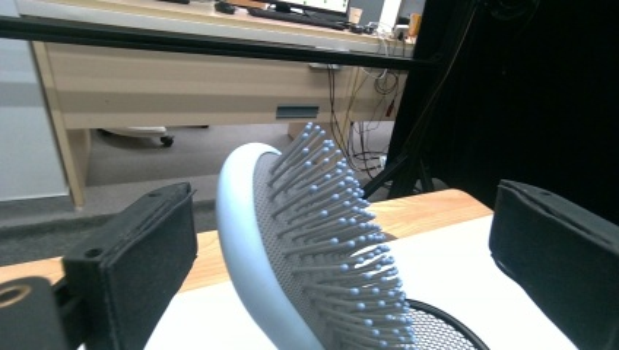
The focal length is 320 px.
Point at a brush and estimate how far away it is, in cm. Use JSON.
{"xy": [313, 270], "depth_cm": 8.6}
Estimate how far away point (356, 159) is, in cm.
187.9
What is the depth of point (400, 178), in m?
1.478
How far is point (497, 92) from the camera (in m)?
1.314
